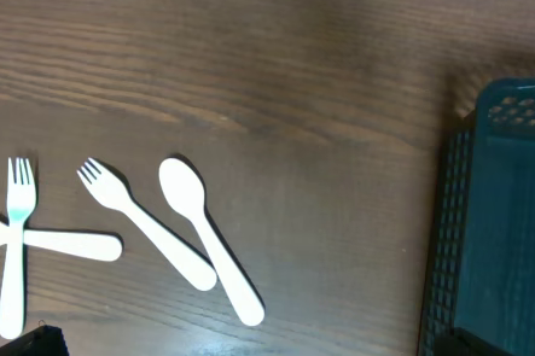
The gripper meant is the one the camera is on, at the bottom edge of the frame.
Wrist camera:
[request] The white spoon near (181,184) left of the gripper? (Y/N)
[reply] Y
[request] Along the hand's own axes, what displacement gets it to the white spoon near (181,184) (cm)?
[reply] left: 5.5, down: 5.9, forward: 24.9
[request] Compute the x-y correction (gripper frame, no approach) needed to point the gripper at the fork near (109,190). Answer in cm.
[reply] left: 12.0, down: 6.6
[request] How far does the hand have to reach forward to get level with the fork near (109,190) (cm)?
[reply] 24.9
